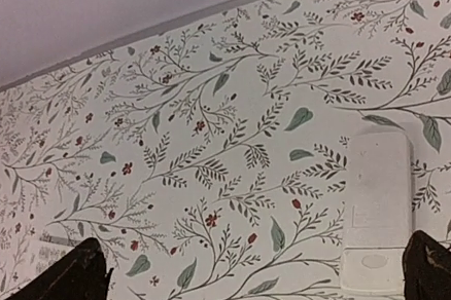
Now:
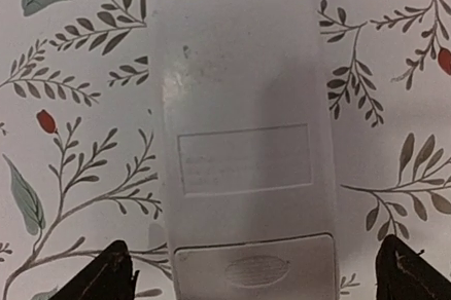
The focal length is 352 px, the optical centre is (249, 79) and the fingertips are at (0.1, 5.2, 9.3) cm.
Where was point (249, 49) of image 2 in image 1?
[382, 178]
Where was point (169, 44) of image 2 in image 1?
[353, 176]
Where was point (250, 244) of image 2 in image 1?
[374, 249]
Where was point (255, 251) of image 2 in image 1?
[375, 252]
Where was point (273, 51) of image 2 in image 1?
[390, 178]
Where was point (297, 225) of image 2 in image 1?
[393, 243]
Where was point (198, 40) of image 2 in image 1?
[363, 175]
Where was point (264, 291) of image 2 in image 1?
[376, 271]
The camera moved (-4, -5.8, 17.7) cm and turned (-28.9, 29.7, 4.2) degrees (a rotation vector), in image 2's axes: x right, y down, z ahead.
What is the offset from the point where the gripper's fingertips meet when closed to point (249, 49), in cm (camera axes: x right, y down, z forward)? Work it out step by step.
Match in image 1: (382, 178)
Lens distortion: too large to triangulate
Depth ≈ 10.2 cm
Right of the camera = (x - centre x) × depth / focal length = (249 - 249) × 10.2 / 352 = 0.0 cm
Down from the camera = (y - centre y) × depth / focal length = (49 - 79) × 10.2 / 352 = -0.9 cm
From the fingertips = (right, down, depth) - fingertips = (0.0, -0.9, 10.2) - (0.1, 5.2, 9.3) = (-0.1, -6.1, 0.9) cm
Is that point where the fingertips would close? no
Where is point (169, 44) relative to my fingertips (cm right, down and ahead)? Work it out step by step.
Match in image 1: (353, 176)
Lens distortion: too large to triangulate
Depth ≈ 10.1 cm
Right of the camera = (x - centre x) × depth / focal length = (169 - 249) × 10.1 / 352 = -2.3 cm
Down from the camera = (y - centre y) × depth / focal length = (44 - 79) × 10.1 / 352 = -1.0 cm
From the fingertips = (right, down, depth) - fingertips = (-2.3, -1.0, 10.1) - (0.1, 5.2, 9.3) = (-2.4, -6.2, 0.8) cm
Is that point where the fingertips would close? no
